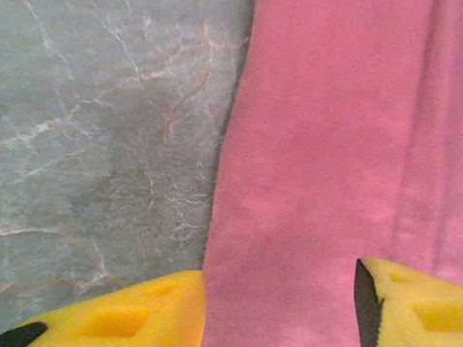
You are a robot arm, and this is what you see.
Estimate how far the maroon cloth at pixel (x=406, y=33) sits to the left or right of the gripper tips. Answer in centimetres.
5.3 centimetres to the right

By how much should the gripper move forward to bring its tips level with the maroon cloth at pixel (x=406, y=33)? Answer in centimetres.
9.4 centimetres

